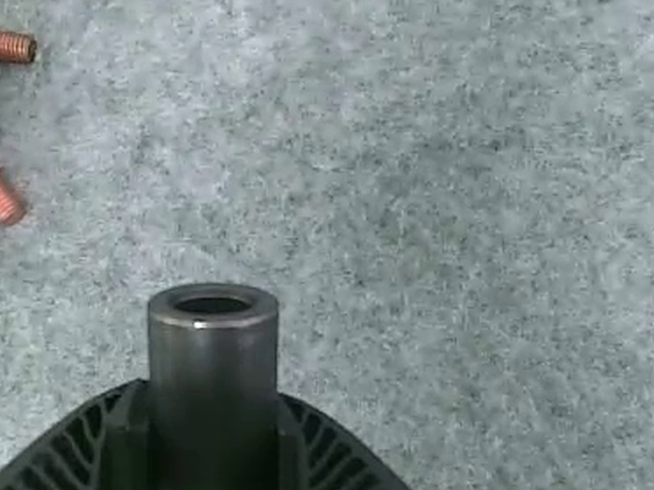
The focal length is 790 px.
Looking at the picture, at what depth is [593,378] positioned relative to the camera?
0.739 feet

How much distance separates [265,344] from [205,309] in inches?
0.59

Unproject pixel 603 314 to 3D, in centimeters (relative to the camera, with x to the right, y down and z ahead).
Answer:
(7.7, 2.0, 22.9)

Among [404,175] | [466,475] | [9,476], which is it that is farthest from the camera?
[404,175]

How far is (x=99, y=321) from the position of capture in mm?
242

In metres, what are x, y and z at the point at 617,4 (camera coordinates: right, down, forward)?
(0.087, -0.072, 0.252)

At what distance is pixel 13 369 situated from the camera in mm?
241

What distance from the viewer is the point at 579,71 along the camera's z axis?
248mm

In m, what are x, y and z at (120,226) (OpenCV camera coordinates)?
(-0.066, -0.006, 0.249)

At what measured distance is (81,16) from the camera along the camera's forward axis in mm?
268

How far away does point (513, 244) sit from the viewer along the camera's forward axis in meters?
0.24

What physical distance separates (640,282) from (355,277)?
79 mm

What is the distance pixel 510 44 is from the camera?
25.2cm

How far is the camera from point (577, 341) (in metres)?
0.23

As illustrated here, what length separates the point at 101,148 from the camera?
25.6cm

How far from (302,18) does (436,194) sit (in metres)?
0.07

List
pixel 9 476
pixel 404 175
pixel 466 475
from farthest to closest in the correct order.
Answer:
pixel 404 175 > pixel 466 475 > pixel 9 476

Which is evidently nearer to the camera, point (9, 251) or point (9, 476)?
point (9, 476)

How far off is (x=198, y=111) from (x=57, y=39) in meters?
0.06

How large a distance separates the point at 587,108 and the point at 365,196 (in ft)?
0.23

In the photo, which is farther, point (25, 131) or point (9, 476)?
point (25, 131)

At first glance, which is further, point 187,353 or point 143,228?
point 143,228

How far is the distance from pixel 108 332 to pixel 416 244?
0.10 meters
